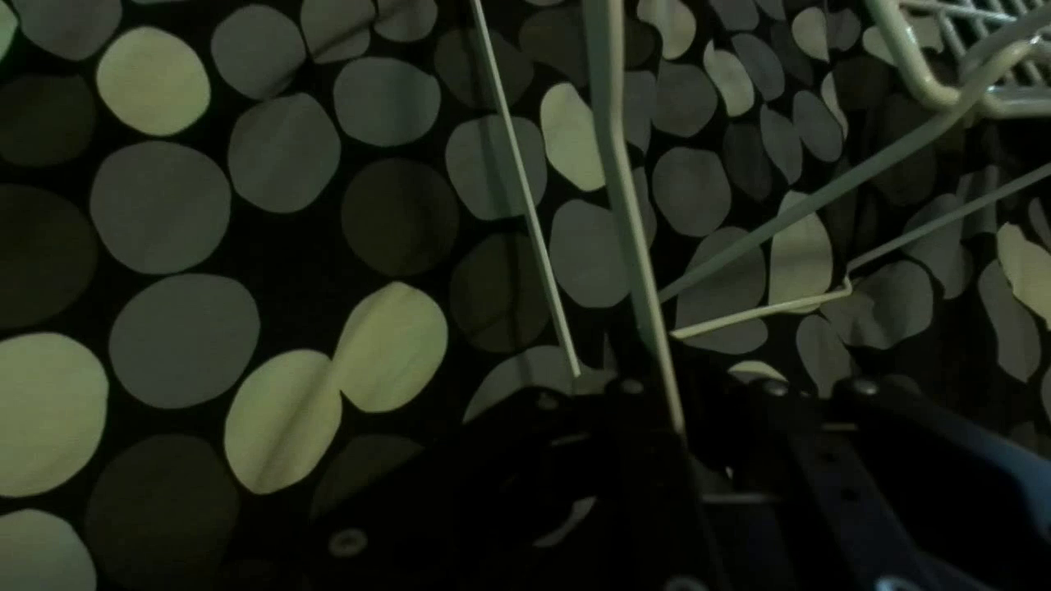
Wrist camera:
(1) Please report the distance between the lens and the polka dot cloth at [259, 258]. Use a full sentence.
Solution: Relative to the camera, the polka dot cloth at [259, 258] sits at a depth of 25.4 cm.
